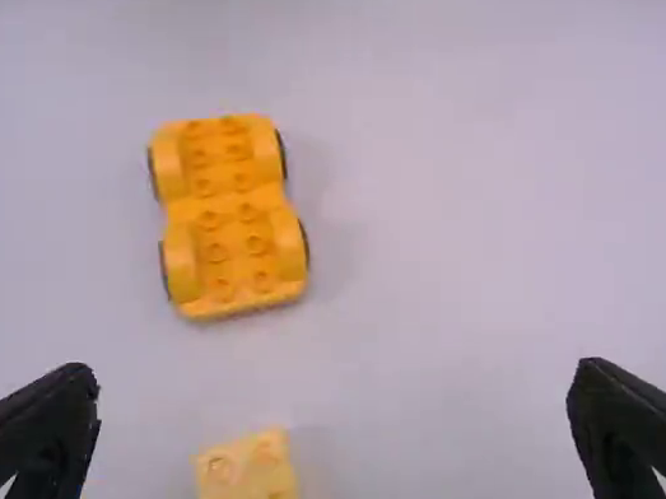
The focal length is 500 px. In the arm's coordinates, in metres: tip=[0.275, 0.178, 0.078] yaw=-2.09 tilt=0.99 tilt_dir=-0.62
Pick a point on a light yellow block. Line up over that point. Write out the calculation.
Light yellow block: pixel (248, 471)
Going straight down, the gripper lands at: (296, 443)
Gap right in the image ≈ -0.017 m
Gap up in the image ≈ -0.011 m
Image right, in the arm's axes = (cos(yaw), sin(yaw)) = (cos(-2.09), sin(-2.09)) = (-0.496, -0.868)
Image up, in the arm's axes = (-sin(yaw), cos(yaw)) = (0.868, -0.496)
Move = gap right · image right + gap up · image up = -0.017 · (-0.496, -0.868) + (-0.011) · (0.868, -0.496) = (-0.001, 0.020) m
Target = tip + move = (0.275, 0.178) + (-0.001, 0.020) = (0.274, 0.198) m
Distance to move = √((-0.001)² + 0.020²) = 0.02002 m
Lined up to begin with (within 0.02 m)? 0.02002 ≥ 0.02, so no
